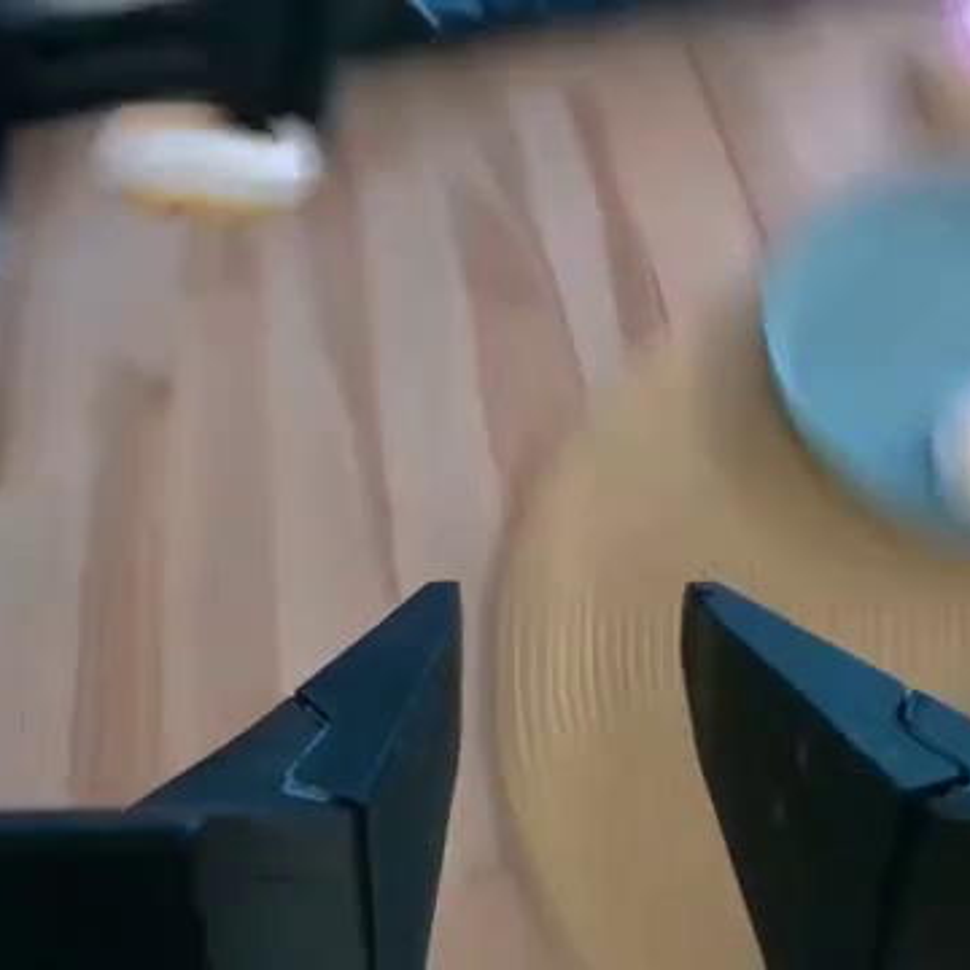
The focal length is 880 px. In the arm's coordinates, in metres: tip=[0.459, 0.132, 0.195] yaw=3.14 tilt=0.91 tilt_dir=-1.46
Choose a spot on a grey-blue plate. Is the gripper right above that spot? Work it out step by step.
Grey-blue plate: pixel (914, 278)
Spot straight below the gripper: (628, 861)
Gap right in the picture ≈ 0.140 m
Gap up in the picture ≈ 0.229 m
Picture right, in the arm's axes = (cos(yaw), sin(yaw)) = (cos(3.14), sin(3.14)) = (-1.000, 0.002)
Picture up, in the arm's axes = (-sin(yaw), cos(yaw)) = (-0.002, -1.000)
Move = gap right * picture right + gap up * picture up = 0.140 * (-1.000, 0.002) + 0.229 * (-0.002, -1.000) = (-0.140, -0.229) m
Target = tip + move = (0.459, 0.132) + (-0.140, -0.229) = (0.319, -0.097) m
Length of the move = sqrt((-0.140)^2 + (-0.229)^2) = 0.268 m
Lined up (within 0.02 m)? 0.268 >= 0.02, so no
